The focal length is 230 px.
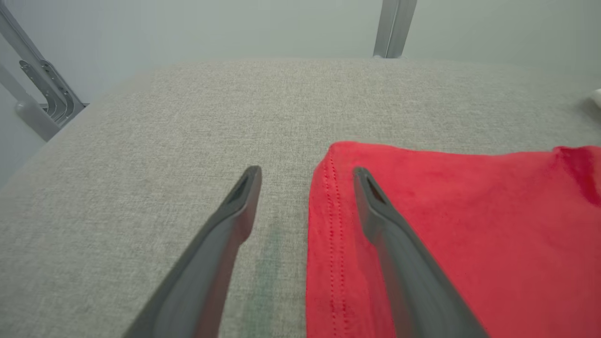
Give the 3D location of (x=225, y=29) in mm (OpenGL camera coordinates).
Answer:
(-192, 319, -566)

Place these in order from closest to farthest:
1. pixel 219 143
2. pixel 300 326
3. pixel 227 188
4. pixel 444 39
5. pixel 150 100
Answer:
pixel 300 326, pixel 227 188, pixel 219 143, pixel 150 100, pixel 444 39

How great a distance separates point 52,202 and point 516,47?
0.85 metres

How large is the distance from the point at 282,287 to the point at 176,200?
89 millimetres

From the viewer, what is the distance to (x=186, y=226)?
136mm

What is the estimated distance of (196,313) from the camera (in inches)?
2.16

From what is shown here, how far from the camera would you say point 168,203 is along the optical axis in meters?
0.15

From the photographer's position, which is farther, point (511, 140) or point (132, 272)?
point (511, 140)

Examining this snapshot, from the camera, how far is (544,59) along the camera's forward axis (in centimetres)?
54.5

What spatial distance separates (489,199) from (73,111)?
3.499 ft

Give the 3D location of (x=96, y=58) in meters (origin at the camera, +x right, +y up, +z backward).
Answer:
(-0.600, 0.289, -0.642)

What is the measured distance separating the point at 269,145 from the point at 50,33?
857 mm

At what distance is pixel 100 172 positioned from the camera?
171 millimetres

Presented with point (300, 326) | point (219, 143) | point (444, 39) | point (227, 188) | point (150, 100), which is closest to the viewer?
point (300, 326)

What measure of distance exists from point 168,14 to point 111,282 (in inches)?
25.21

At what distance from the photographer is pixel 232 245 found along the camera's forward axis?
7.5cm

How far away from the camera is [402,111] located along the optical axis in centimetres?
20.1

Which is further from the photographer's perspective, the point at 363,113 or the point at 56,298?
the point at 363,113

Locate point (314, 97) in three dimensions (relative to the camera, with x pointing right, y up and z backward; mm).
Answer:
(12, 58, -221)

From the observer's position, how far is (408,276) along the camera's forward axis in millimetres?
61

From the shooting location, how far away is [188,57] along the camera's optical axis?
24.55 inches

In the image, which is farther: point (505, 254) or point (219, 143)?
point (219, 143)

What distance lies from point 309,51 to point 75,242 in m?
0.58
